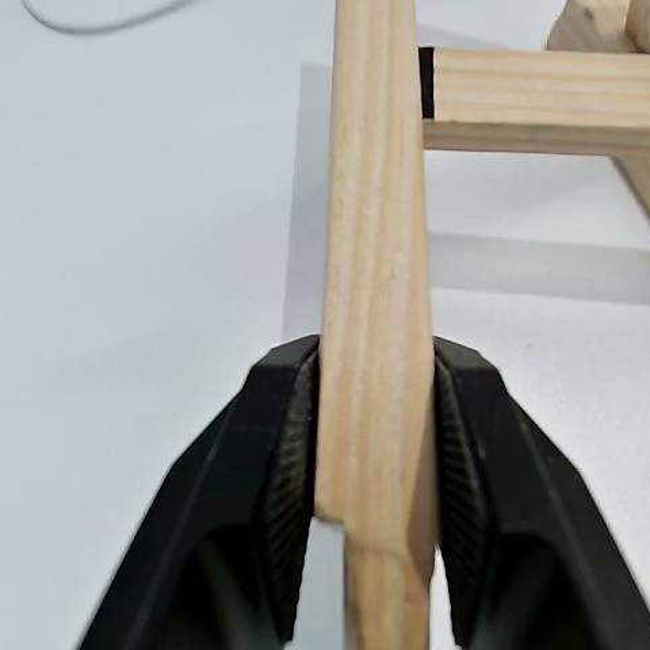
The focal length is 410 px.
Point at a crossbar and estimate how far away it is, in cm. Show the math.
Pixel: (593, 100)
Opposite edges: (617, 155), (621, 56)
Apparent size = sqrt((621 - 617)^2 + (155 - 56)^2) = 99 px
True size: about 2.9 cm
Depth = focal length * true size / apparent size = 410 * 2.9 / 99 = 12.0 cm
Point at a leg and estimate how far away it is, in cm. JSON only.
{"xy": [378, 244], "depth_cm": 8.9}
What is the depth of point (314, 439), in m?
0.077
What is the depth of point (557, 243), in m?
0.168
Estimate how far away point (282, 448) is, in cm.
6.1
